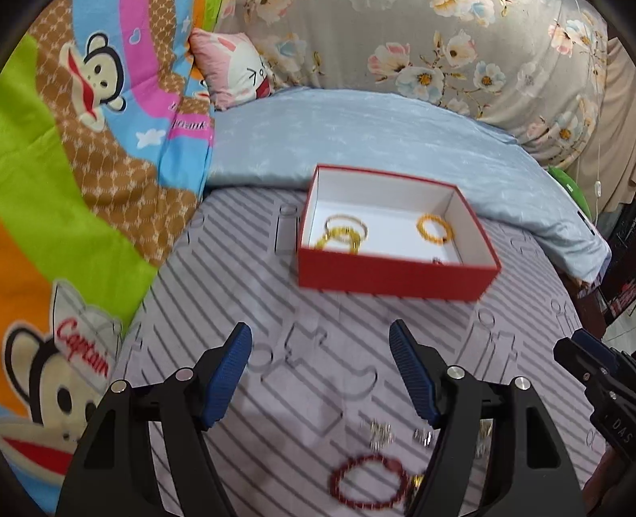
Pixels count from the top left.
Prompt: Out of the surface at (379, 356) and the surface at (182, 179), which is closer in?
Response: surface at (379, 356)

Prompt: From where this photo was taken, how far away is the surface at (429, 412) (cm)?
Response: 6.1

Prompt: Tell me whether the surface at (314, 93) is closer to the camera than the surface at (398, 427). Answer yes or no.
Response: No.

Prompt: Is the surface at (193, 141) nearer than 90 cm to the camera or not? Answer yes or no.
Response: Yes.

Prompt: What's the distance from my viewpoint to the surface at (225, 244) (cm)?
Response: 31.1

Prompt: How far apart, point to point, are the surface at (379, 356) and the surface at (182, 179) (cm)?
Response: 39.5

